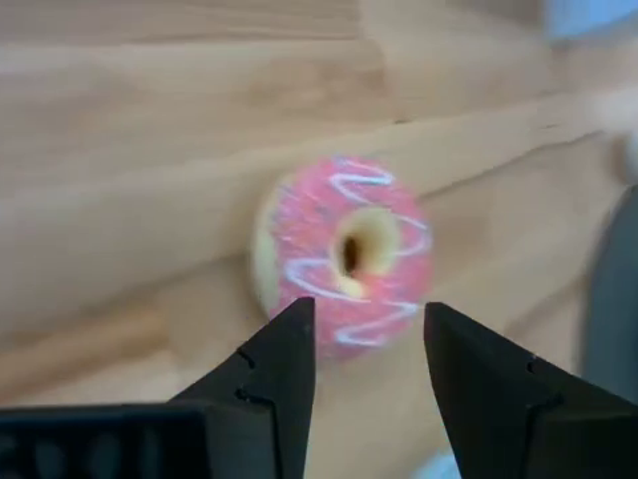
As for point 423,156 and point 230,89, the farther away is point 423,156.
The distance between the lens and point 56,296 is 0.145 meters.
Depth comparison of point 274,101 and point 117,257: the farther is point 274,101.
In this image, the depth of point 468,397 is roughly 0.080 meters.
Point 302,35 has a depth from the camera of 0.206 meters.
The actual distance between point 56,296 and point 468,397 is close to 0.133 meters.
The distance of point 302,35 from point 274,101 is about 0.039 meters.
